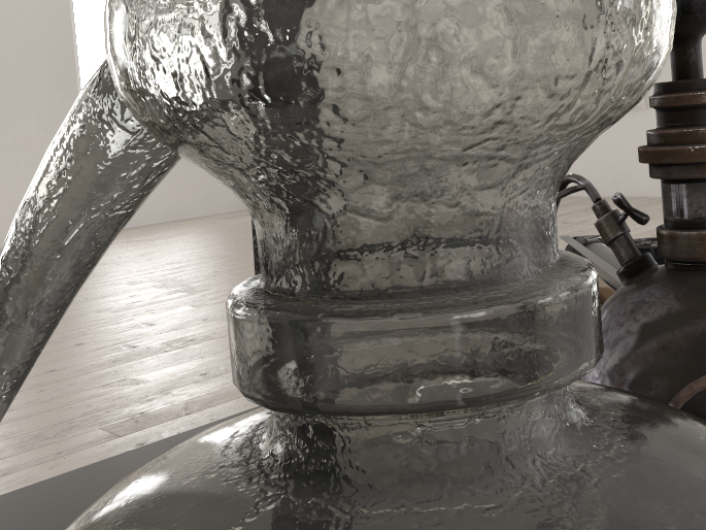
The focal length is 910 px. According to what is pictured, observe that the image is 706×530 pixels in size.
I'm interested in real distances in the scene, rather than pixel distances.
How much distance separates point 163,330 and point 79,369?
80 centimetres

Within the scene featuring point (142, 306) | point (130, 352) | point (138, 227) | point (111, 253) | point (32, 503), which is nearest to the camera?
point (32, 503)

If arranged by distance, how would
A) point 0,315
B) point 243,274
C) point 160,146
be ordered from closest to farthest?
point 160,146
point 0,315
point 243,274

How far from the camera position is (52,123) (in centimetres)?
1120

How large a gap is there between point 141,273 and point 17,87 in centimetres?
435

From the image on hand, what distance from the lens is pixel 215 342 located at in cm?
507

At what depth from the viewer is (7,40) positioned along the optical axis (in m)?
10.8

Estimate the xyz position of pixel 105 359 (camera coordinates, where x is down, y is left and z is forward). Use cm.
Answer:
(48, 129, 494)

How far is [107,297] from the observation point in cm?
683

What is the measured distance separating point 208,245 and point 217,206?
3617 mm

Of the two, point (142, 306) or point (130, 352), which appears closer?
point (130, 352)

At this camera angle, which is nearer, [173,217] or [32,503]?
[32,503]

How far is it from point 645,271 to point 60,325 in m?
5.89

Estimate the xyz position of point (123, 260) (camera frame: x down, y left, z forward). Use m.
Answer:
(-0.06, 2.17, 8.82)

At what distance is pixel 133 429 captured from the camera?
3.74 meters

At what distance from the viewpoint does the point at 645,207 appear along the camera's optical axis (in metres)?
9.22

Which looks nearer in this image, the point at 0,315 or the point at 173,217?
the point at 0,315

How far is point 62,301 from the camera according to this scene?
0.23 metres

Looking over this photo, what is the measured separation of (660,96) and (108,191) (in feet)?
0.91

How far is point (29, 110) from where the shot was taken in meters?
11.0

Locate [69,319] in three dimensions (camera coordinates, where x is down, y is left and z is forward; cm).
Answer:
(34, 184, 614)

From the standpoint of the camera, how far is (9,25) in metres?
10.8

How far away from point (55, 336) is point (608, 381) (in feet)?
18.3
